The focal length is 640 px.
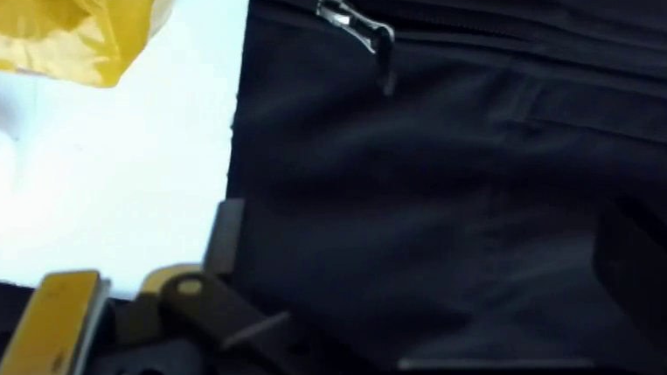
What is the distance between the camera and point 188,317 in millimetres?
107

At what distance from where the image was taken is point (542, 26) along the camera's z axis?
0.22 meters

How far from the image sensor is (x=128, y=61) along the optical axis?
0.561ft

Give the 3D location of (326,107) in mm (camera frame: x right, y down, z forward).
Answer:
(-3, -29, 232)

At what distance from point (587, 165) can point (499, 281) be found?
5.9 centimetres

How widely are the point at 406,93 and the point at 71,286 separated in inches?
5.76

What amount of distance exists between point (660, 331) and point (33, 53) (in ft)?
0.51

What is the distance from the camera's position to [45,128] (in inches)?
9.18

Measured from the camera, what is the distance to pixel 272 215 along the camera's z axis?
25.3 centimetres

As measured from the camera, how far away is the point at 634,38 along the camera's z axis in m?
0.22

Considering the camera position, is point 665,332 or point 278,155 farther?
point 278,155

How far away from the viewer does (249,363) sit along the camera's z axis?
3.71 inches

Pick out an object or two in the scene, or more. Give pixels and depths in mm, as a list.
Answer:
- white board (145, 172): 243 mm
- black zip-up jacket (495, 103): 231 mm

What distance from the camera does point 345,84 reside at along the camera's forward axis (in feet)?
0.75

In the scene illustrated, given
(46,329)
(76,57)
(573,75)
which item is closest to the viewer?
(46,329)

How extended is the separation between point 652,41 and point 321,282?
153 mm

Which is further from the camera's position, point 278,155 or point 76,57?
point 278,155

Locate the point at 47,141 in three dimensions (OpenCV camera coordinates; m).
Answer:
(-0.106, -0.017, 0.235)
